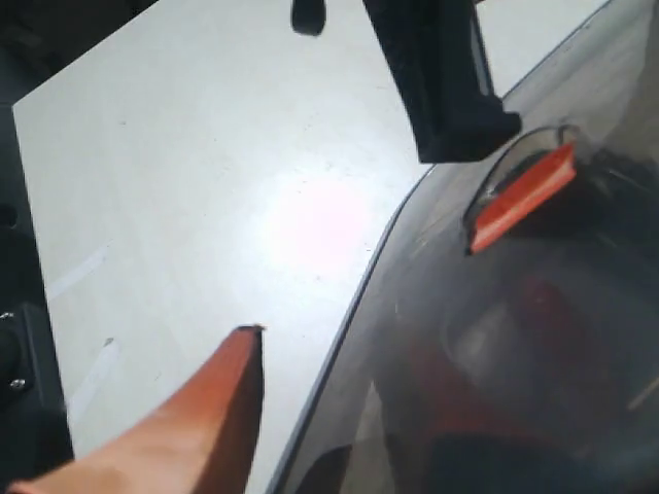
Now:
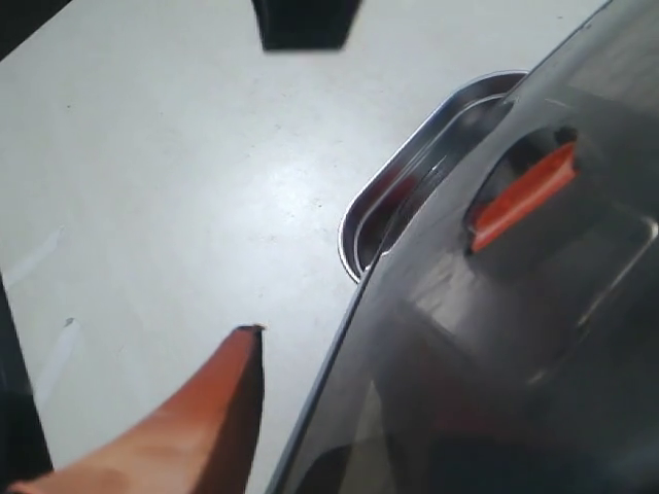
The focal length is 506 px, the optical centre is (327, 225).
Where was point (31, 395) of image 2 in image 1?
[65, 414]
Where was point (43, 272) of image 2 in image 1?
[86, 288]
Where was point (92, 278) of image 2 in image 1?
[133, 299]
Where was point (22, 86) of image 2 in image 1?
[76, 99]
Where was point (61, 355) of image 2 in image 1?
[98, 375]
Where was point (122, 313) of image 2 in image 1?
[161, 339]
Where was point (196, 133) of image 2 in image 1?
[246, 163]
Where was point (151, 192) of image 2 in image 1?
[198, 219]
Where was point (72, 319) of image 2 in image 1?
[112, 339]
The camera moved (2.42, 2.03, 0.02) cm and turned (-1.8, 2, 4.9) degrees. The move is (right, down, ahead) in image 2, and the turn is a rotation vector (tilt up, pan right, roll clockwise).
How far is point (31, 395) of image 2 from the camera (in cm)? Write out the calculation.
In image 1: (65, 414)
Lens distortion: small
Corrected for the turn = (65, 414) rotated by (1.8, -2, -4.9) degrees = (62, 422)
Parallax in x = 62 - 31 = 31 px
Pixels from centre = 62 - 327 = -265 px
Depth = (focal length × move right - pixels from centre × move ahead) / parallax = (506 × 2.42 - (-265) × 0.02) / 31 = (1224.52 - (-5.3)) / 31 = 1229.82 / 31 = 39.7 cm
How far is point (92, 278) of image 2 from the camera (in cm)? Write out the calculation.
In image 1: (133, 299)
Lens distortion: small
Corrected for the turn = (133, 299) rotated by (1.8, -2, -4.9) degrees = (120, 301)
Parallax in x = 120 - 92 = 28 px
Pixels from centre = 120 - 327 = -207 px
Depth = (focal length × move right - pixels from centre × move ahead) / parallax = (506 × 2.42 - (-207) × 0.02) / 28 = (1224.52 - (-4.14)) / 28 = 1228.66 / 28 = 43.9 cm
